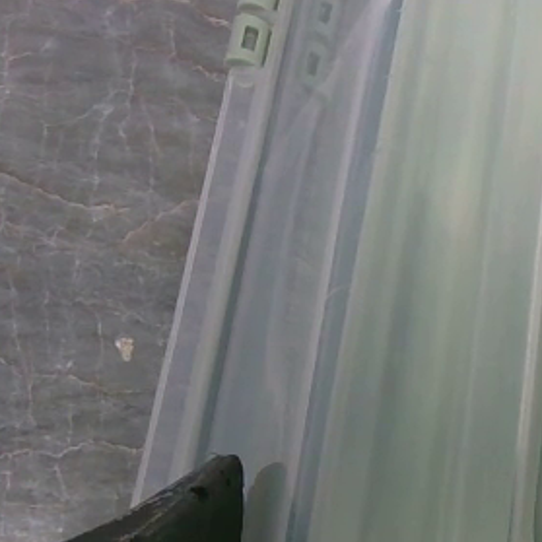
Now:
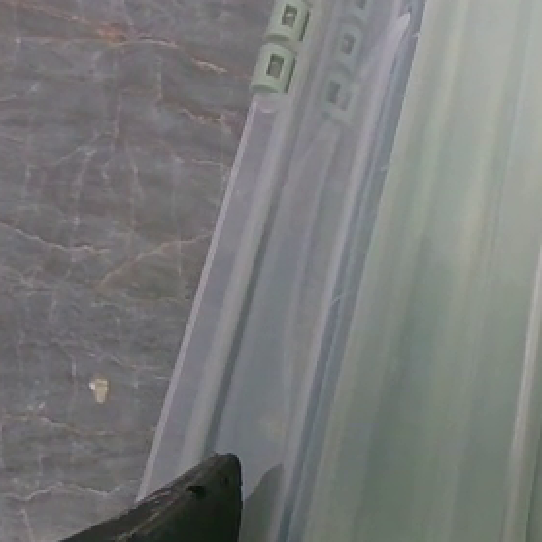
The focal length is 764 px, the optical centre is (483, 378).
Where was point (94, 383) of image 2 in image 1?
[119, 342]
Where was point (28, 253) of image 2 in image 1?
[49, 212]
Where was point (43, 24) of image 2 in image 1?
out of view
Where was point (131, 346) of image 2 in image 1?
[154, 305]
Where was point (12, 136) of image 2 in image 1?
[28, 94]
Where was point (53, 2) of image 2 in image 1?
out of view
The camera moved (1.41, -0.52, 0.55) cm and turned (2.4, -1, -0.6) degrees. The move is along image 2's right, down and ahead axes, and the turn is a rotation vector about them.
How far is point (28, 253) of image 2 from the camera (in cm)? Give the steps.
In image 1: (49, 212)
Lens distortion: too large to triangulate
Estimated depth ≈ 29.0 cm
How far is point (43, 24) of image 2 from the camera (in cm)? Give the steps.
In image 1: out of view, so can't triangulate
Estimated depth ≈ 31.2 cm
